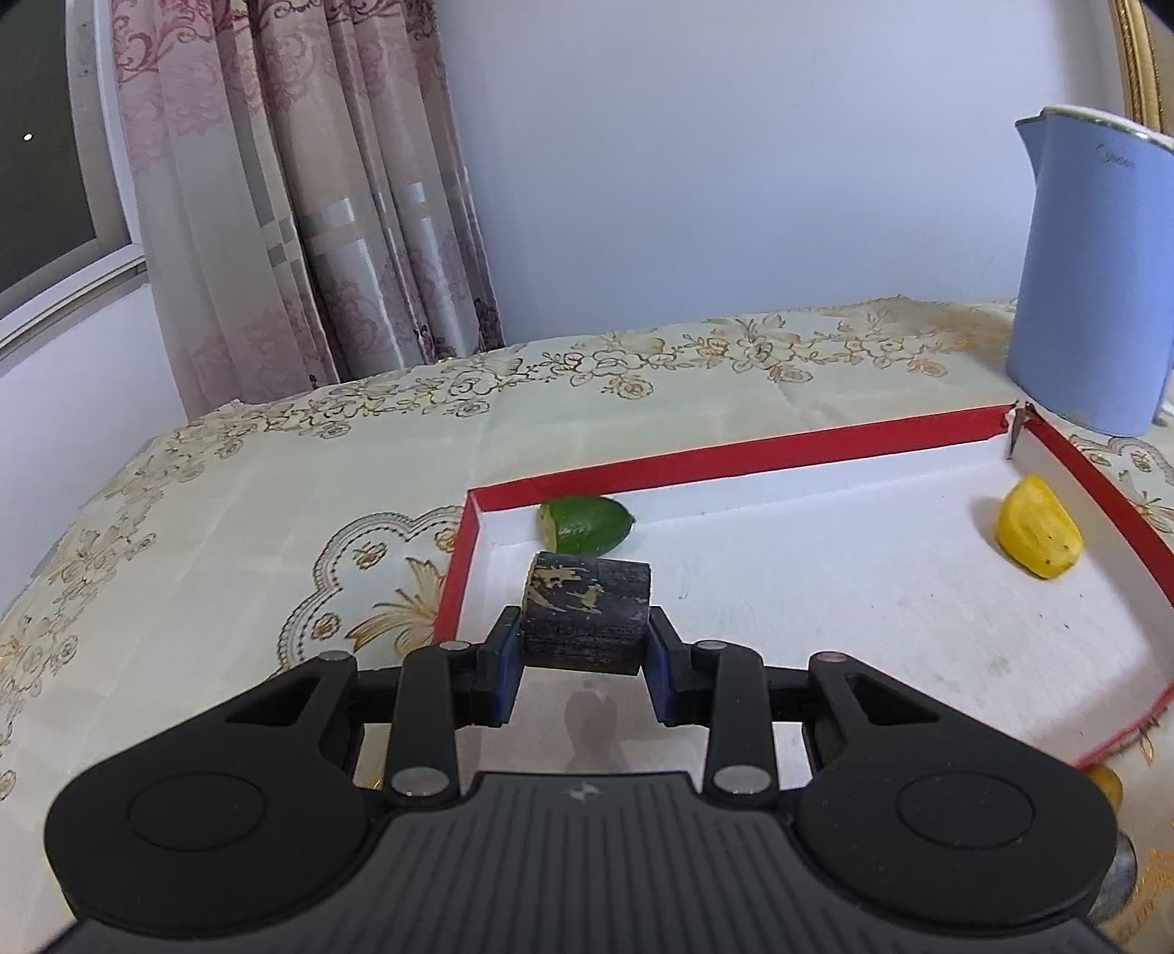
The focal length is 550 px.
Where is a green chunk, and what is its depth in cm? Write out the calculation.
Pixel: (577, 525)
Edge pixels: (541, 526), (631, 526)
Size in pixels = 631 − 541 = 90 px
Physical size ≈ 4.1 cm
Distance from the camera = focal length × physical size / size in pixels = 550 × 4.1 / 90 = 25.1 cm
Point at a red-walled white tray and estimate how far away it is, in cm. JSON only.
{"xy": [853, 541], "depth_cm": 23.2}
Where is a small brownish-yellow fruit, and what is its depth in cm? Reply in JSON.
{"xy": [1037, 531], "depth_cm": 18.6}
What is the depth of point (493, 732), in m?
0.187
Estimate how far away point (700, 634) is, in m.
0.209
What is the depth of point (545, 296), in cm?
115.1
